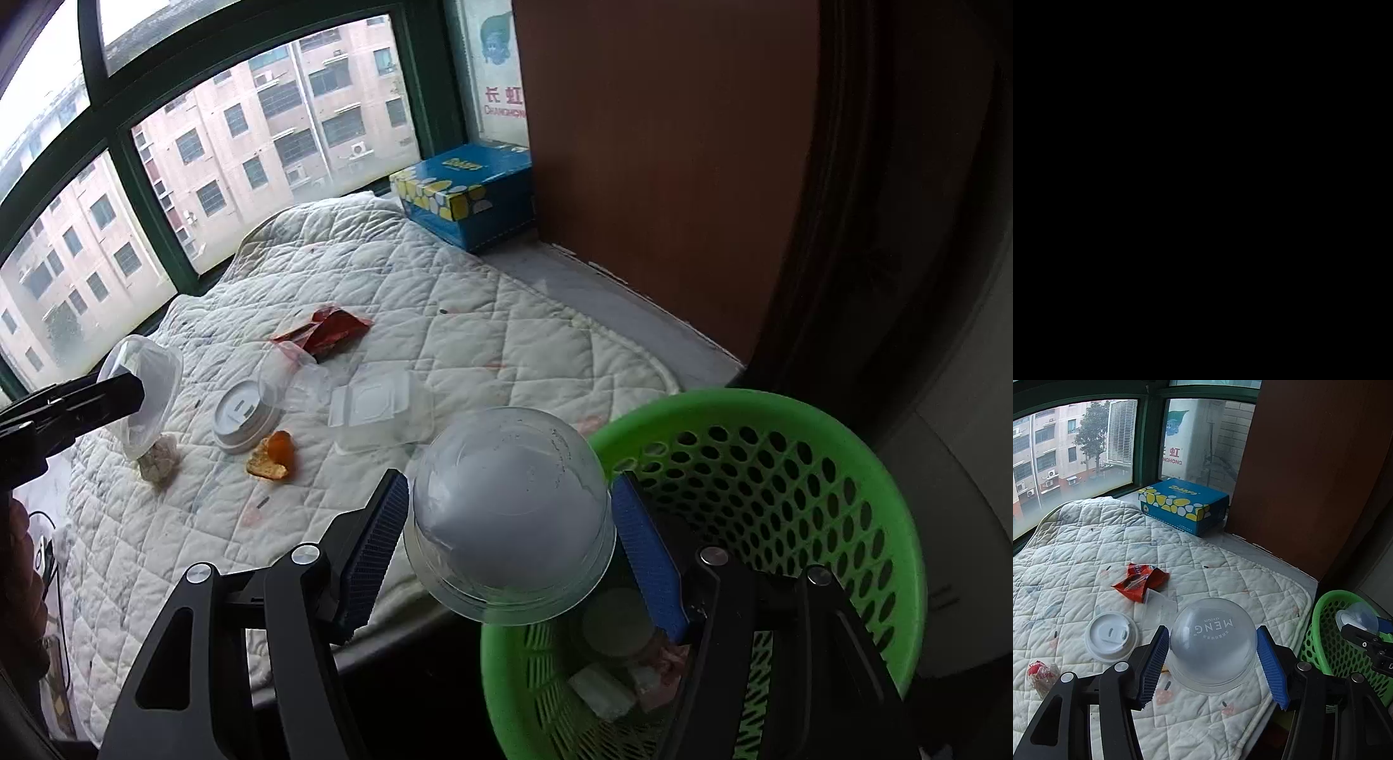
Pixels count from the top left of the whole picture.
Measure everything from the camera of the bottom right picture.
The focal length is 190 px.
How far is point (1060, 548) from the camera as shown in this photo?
0.408m

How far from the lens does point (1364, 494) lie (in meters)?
0.268

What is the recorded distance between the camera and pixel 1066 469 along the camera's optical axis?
0.460 meters

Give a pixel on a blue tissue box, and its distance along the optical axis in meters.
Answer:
(1183, 506), 0.457 meters

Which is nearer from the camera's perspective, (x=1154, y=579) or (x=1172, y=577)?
(x=1154, y=579)

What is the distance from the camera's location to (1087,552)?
1.334 ft

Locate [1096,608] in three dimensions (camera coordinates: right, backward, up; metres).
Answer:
(-0.193, -0.308, -0.066)

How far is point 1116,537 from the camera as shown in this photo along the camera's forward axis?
46.0cm

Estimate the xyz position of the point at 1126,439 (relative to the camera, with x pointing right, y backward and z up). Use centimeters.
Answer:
(-30.0, -58.3, 50.8)

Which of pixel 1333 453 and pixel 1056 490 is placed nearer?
pixel 1333 453

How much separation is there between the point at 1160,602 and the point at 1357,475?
18.30 inches

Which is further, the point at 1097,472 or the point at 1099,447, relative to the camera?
the point at 1097,472

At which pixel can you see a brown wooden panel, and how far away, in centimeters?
(1306, 462), 31.7 centimeters

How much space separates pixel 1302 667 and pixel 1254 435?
45.1cm

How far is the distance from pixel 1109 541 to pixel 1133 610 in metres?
0.229

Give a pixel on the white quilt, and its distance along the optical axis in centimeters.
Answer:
(1054, 562), 37.3 centimeters

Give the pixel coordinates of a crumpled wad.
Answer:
(1042, 673)

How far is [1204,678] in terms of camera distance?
0.115 metres

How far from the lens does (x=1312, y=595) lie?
403mm

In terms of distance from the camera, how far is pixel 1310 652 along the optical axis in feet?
0.914

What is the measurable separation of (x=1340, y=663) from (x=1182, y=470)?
1060 millimetres

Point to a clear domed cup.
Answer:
(1211, 659)
